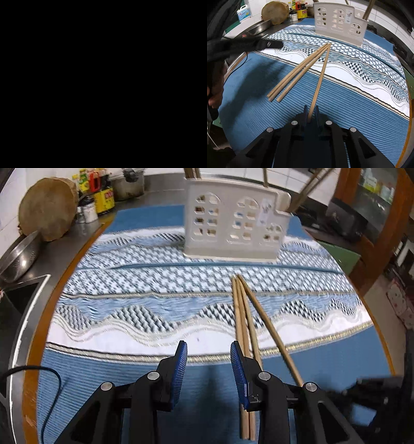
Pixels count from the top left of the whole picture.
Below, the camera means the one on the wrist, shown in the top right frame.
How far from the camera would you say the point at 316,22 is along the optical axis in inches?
8.94

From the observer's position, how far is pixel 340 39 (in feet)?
0.754

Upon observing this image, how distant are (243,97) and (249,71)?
0.312 ft

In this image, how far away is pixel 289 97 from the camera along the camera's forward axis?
145 millimetres

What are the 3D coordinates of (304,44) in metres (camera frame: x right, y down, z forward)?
(-0.019, -0.146, 0.238)

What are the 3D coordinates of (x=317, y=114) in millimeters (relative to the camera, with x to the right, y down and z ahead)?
(9, 33, 97)

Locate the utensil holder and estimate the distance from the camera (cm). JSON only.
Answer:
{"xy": [340, 24], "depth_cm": 18.5}

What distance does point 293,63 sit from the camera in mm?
191

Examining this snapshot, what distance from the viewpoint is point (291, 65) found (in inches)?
7.39

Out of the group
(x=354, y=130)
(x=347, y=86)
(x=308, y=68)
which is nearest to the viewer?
(x=354, y=130)

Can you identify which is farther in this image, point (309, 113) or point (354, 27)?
point (354, 27)

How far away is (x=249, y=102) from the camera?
14.3 cm

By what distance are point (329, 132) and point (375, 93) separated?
0.471 ft

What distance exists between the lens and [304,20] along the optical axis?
0.440m

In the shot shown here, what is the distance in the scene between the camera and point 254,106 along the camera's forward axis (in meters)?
0.137

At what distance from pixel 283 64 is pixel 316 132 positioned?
17.5 centimetres

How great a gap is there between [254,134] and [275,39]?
366 mm
